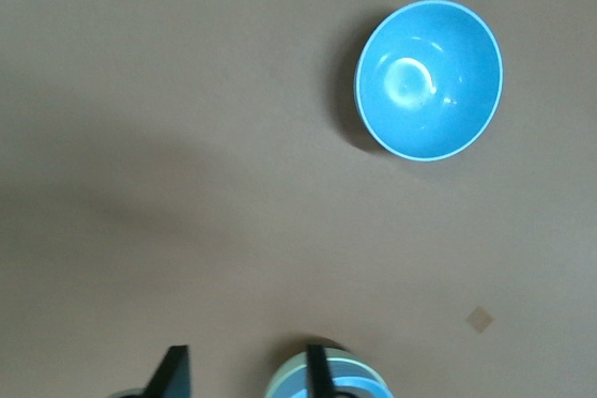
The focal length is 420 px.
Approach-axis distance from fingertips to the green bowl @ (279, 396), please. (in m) 0.226
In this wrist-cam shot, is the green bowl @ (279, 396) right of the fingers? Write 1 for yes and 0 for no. 1
